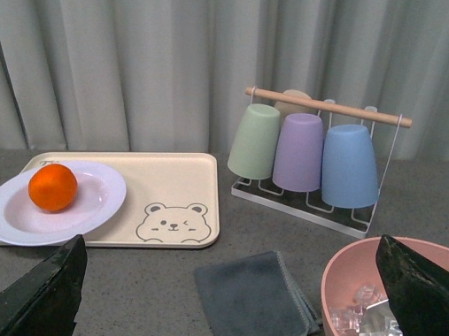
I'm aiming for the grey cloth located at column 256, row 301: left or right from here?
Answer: Right
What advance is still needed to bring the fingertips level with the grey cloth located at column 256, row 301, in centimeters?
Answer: Approx. 21.1 centimeters
